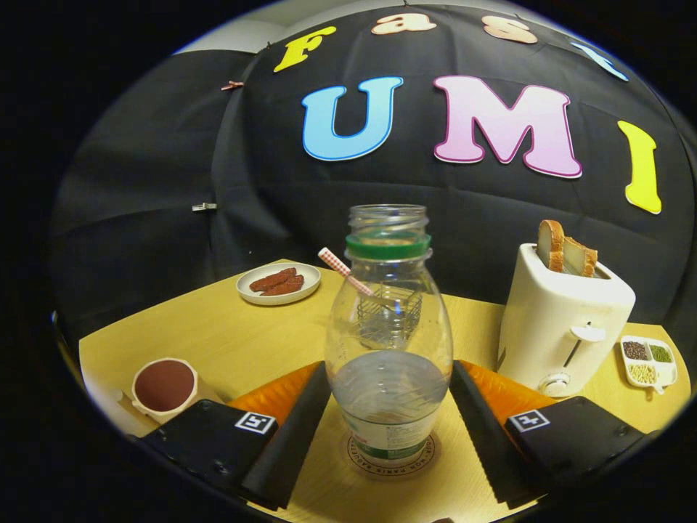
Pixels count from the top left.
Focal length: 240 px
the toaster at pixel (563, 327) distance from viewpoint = 14.0cm.
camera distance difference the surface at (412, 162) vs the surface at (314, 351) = 18.0cm.
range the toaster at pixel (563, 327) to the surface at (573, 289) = 4.2cm.
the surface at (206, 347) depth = 31.7cm.
